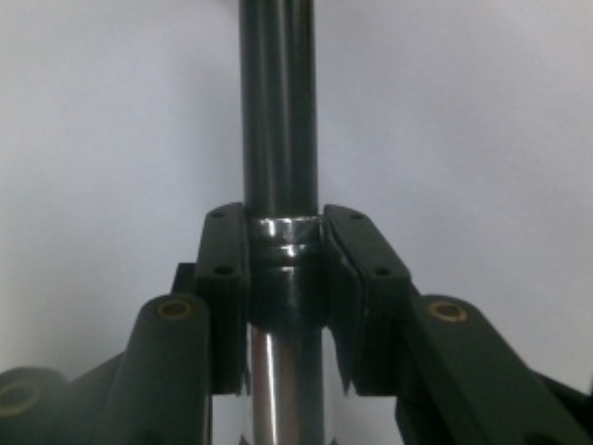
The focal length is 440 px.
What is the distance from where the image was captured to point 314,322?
91mm

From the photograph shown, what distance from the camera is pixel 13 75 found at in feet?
0.557

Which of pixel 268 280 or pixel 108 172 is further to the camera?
pixel 108 172

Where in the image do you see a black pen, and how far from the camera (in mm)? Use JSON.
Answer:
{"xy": [278, 94], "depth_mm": 83}

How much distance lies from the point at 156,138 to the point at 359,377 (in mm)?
125

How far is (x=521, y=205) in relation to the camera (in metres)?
0.167

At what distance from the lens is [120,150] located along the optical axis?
164 millimetres

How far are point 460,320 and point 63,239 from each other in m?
0.140

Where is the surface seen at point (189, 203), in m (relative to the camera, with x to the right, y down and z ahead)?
(-0.040, -0.007, 0.161)

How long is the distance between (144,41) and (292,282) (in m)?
0.139

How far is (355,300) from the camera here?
7.8 cm

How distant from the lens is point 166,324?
0.213 ft

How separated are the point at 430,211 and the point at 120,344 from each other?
12.0 centimetres

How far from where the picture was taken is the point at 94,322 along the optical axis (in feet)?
0.488

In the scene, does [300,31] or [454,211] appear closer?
[300,31]

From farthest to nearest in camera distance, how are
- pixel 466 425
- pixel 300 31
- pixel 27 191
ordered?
1. pixel 27 191
2. pixel 300 31
3. pixel 466 425

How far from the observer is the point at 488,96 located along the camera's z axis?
0.581 feet

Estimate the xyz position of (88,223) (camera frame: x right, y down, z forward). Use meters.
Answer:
(-0.078, 0.000, 0.157)
